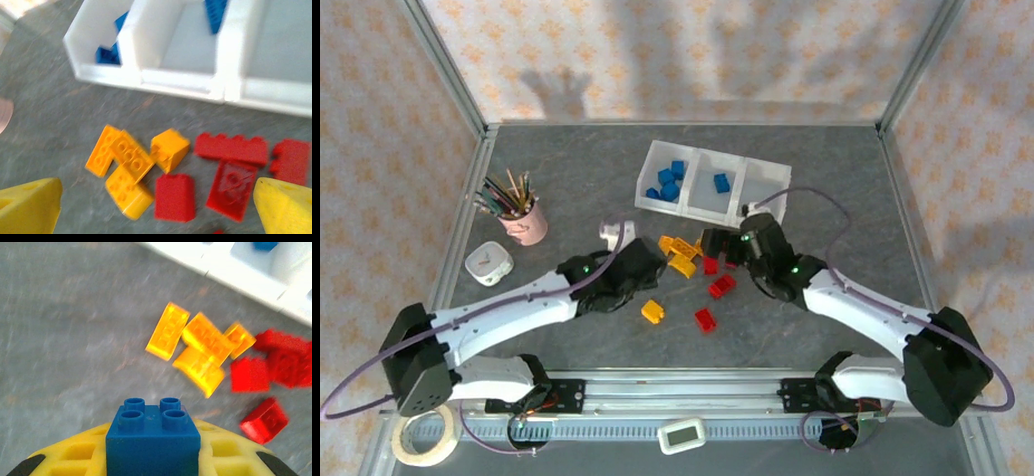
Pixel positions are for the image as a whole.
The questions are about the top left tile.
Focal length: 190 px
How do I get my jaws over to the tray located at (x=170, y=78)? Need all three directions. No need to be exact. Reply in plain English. 1 cm right, 2 cm up and 14 cm forward.
